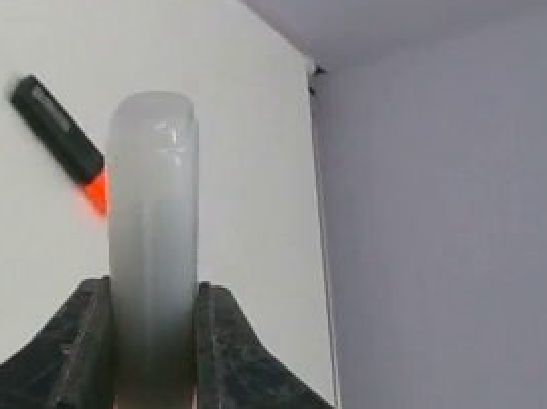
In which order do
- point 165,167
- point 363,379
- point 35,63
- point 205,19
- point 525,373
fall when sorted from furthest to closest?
1. point 363,379
2. point 525,373
3. point 205,19
4. point 35,63
5. point 165,167

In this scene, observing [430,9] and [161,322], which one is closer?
[161,322]

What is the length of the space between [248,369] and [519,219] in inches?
29.42

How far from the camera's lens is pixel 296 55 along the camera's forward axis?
2.804 ft

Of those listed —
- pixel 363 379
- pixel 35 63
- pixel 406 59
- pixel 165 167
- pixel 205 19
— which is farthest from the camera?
pixel 406 59

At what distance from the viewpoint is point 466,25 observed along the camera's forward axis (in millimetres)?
844

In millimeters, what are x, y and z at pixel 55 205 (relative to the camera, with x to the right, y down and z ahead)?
(-131, 1, 467)

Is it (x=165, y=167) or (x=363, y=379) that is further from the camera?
(x=363, y=379)

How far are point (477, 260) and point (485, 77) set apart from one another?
19.2cm

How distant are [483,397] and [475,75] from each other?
33.1 cm

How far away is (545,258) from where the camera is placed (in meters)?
0.786

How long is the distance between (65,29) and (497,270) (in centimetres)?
49.5

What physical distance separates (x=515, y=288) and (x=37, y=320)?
0.510 m

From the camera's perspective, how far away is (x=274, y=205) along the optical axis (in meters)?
0.737

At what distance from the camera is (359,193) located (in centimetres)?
89.1

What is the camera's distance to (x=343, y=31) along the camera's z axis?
841mm

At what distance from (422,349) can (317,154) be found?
9.25 inches

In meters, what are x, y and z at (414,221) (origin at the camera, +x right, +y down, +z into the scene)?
(0.146, 0.018, 0.855)

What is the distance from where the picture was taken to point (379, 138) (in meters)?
0.895

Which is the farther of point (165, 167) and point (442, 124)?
point (442, 124)

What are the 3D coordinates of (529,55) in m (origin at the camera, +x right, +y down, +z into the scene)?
(0.258, -0.151, 0.837)

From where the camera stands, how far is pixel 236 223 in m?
0.666

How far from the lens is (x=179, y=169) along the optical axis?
0.127m
